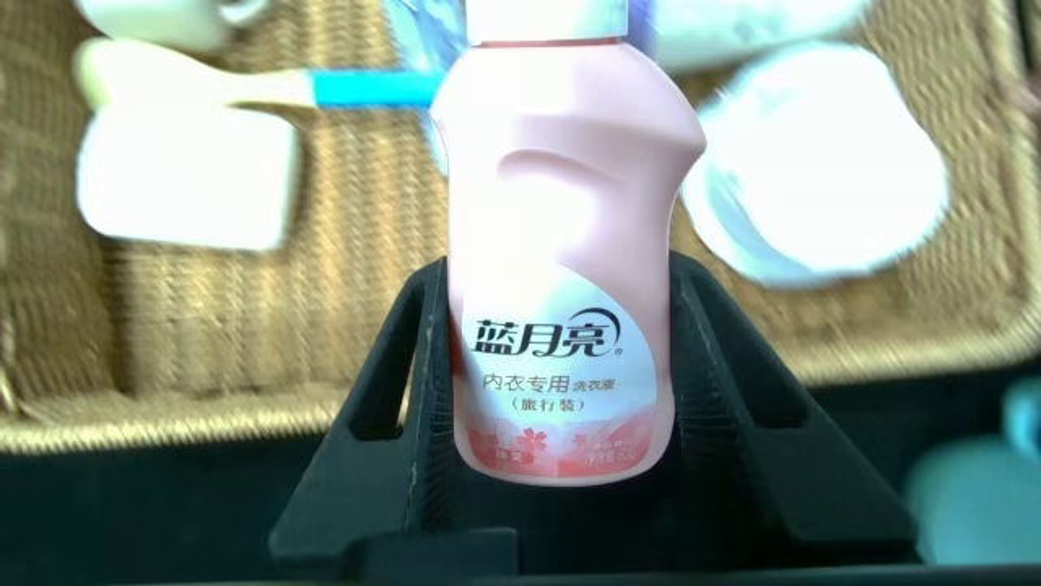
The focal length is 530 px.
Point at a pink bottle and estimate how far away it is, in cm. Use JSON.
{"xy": [573, 137], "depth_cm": 8.7}
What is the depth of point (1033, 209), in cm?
20.1
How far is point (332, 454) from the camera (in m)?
0.074
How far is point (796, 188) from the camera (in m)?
0.216
